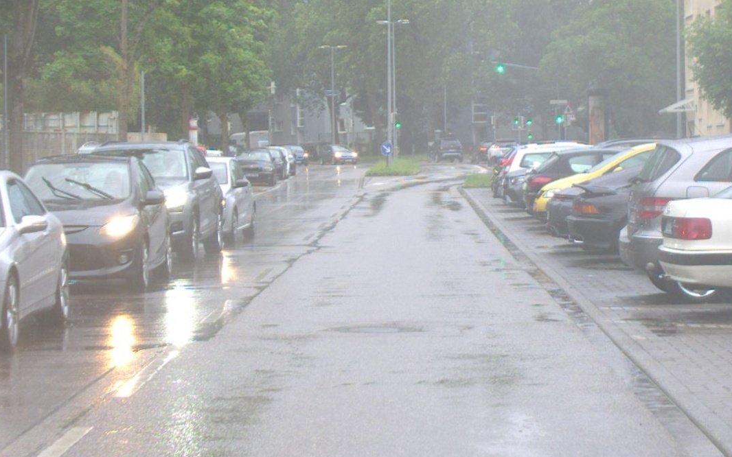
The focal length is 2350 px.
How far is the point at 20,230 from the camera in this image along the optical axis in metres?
17.9

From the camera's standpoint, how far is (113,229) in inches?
967

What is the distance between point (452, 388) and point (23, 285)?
450 centimetres

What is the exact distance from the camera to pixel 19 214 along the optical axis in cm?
1803

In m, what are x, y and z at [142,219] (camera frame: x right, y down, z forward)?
(-2.37, -0.10, 24.92)

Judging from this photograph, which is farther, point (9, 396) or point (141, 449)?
point (9, 396)

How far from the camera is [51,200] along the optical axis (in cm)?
1971

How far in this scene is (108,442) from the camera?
11.6 meters

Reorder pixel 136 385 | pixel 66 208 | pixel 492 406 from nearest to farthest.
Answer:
pixel 492 406
pixel 136 385
pixel 66 208

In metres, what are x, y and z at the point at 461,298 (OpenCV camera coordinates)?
(0.88, 0.65, 21.65)

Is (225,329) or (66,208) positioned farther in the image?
(66,208)

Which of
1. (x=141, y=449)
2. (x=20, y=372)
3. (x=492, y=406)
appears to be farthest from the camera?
(x=20, y=372)

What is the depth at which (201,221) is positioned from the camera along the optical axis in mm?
30986

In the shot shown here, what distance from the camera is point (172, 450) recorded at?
11.4 m

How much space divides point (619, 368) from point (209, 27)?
1994 inches

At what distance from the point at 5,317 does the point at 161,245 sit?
7.67 m

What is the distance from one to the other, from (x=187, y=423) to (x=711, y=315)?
7.54 m

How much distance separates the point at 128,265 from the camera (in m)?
24.4

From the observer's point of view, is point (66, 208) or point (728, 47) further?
point (728, 47)

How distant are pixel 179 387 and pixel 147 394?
11.1 inches

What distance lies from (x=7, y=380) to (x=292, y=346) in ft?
6.91

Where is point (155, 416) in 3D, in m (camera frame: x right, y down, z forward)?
(-1.13, 1.01, 12.68)

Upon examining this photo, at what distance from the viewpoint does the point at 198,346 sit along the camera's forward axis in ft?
55.0
